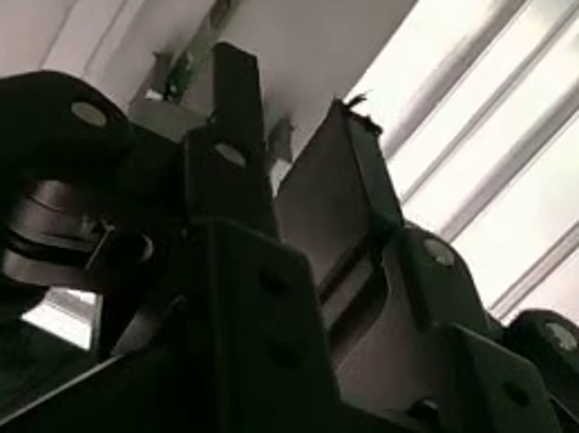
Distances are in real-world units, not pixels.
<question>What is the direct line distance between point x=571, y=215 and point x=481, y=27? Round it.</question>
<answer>roughly 8 cm</answer>
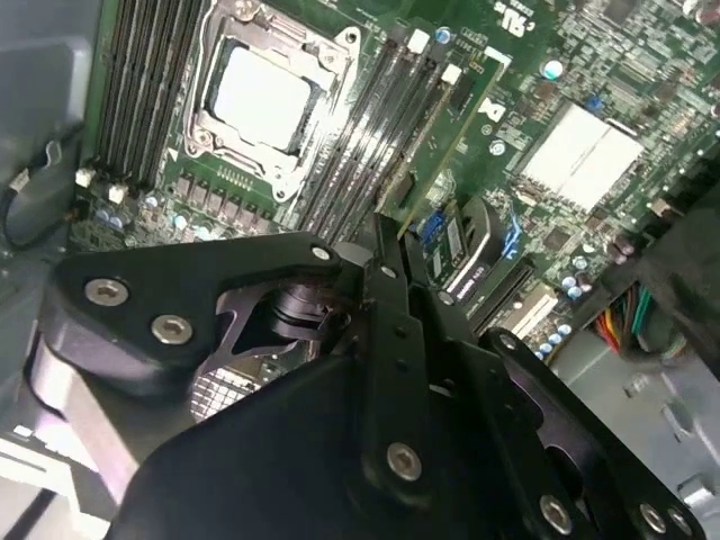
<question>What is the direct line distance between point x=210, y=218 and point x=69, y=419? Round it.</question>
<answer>roughly 22 cm</answer>
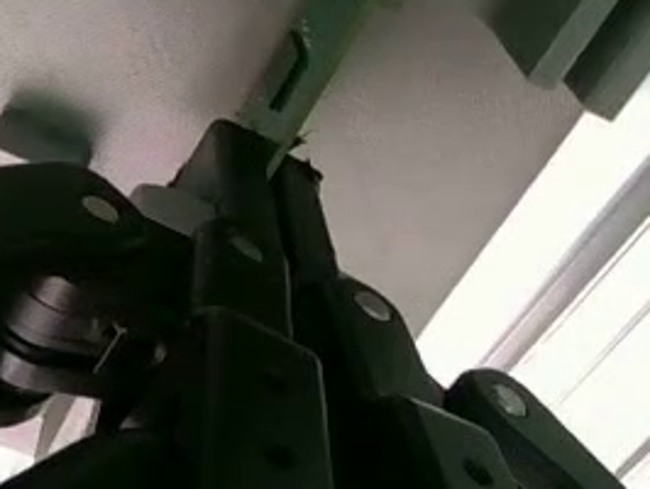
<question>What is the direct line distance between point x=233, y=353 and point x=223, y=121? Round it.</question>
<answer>roughly 7 cm</answer>
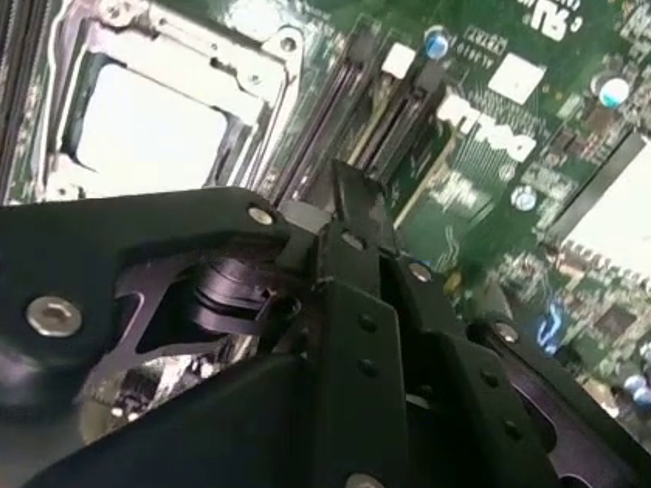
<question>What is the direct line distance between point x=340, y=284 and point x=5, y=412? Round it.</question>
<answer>roughly 5 cm</answer>
